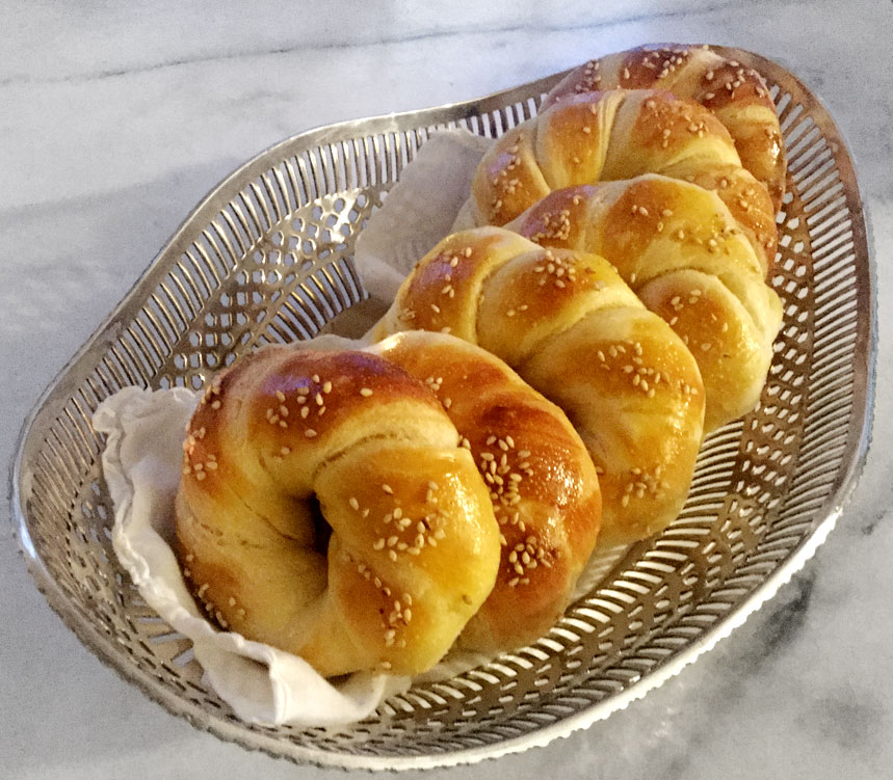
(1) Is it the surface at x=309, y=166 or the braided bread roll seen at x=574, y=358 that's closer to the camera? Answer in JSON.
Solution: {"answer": "braided bread roll seen at x=574, y=358"}
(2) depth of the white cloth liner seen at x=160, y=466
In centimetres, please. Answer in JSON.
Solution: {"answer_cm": 39.5}
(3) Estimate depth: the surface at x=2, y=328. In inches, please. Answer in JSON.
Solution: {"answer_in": 19.3}
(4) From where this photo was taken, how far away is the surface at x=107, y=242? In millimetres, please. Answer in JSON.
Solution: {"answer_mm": 530}
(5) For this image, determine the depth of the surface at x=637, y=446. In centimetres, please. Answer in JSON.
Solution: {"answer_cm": 39.3}
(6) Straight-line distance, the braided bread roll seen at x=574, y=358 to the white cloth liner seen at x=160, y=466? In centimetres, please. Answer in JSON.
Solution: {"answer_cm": 13.4}
